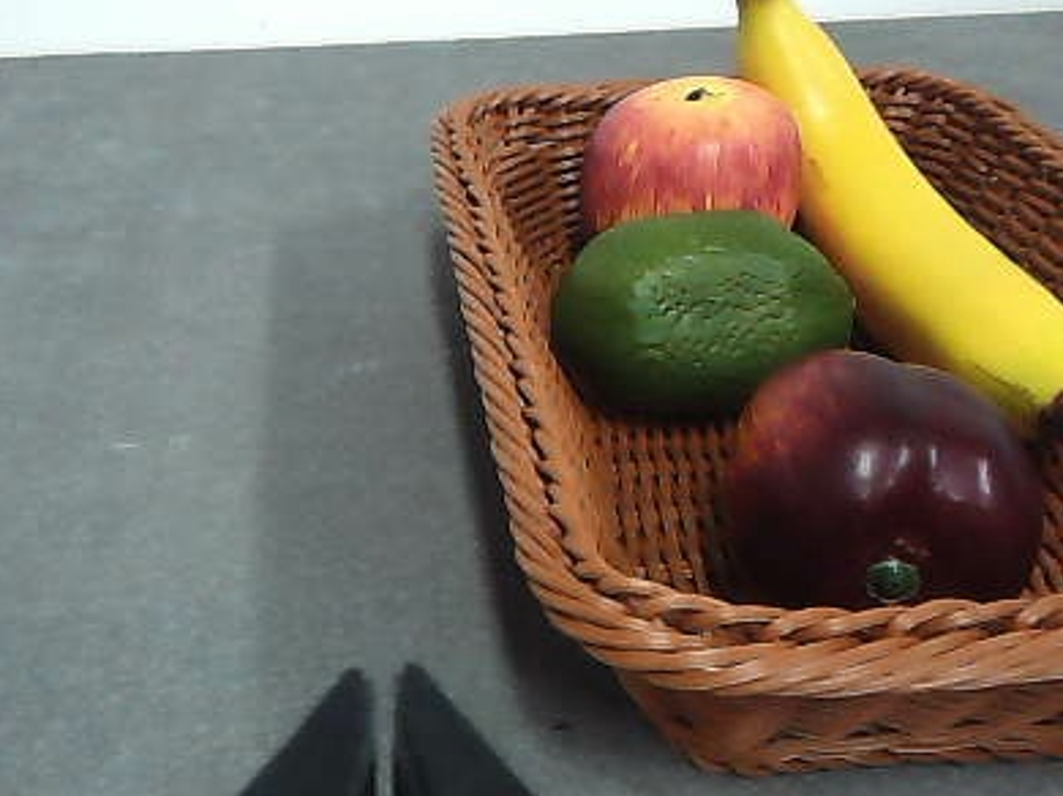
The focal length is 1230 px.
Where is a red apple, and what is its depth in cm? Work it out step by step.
Location: (693, 154)
Endpoints: (583, 155), (801, 149)
Apparent span = √((801 - 583)² + (155 - 149)²) = 218 px
True span ≈ 6.6 cm
Distance = focal length × true span / apparent span = 1230 × 6.6 / 218 = 37.2 cm
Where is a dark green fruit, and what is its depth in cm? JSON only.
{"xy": [699, 312], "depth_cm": 32.7}
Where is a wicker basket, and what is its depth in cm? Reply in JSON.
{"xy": [775, 666], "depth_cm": 20.8}
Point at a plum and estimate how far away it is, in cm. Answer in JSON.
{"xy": [881, 478], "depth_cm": 25.4}
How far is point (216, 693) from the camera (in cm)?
28.4
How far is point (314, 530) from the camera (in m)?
0.334
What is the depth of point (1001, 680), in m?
0.207
